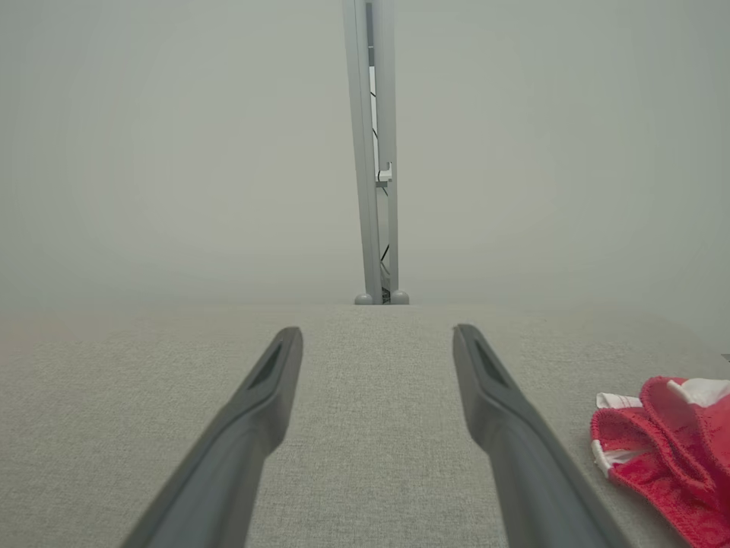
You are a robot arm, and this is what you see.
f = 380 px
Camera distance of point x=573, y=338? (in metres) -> 0.400 m
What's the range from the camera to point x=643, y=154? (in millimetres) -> 657 mm
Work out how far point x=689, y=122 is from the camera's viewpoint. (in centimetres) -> 62.9 cm
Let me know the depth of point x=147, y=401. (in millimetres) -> 335 mm
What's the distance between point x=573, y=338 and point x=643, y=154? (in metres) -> 0.461 m
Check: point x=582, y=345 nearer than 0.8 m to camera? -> Yes
